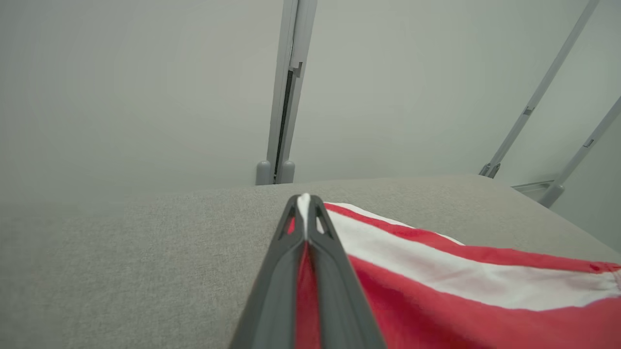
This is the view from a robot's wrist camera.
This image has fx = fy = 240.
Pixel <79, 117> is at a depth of 45.2 centimeters.
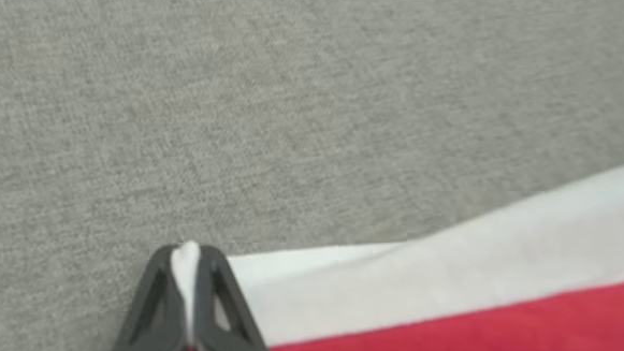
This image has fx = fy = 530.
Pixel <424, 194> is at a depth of 13.3 centimeters.
